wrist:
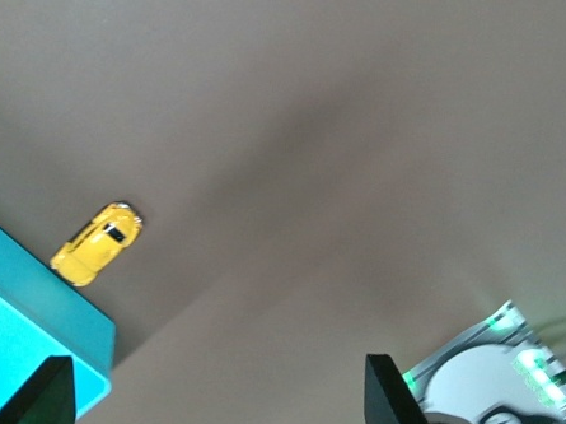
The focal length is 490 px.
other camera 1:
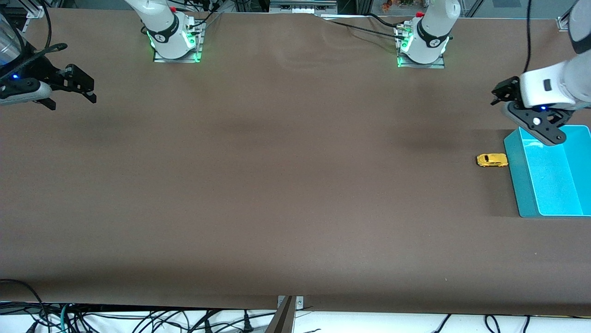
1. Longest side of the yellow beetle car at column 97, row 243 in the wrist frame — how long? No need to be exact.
0.11 m
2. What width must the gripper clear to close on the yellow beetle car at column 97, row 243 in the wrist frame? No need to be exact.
0.04 m
